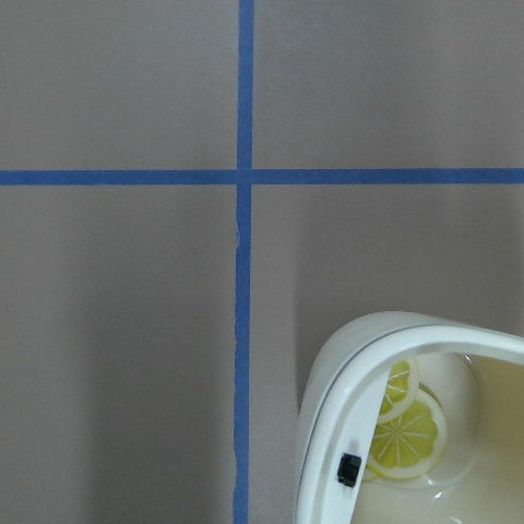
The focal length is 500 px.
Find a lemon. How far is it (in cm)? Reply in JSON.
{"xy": [407, 447], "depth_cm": 31.6}
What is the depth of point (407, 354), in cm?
19.6
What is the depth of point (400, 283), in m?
0.33
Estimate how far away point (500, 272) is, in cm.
32.8
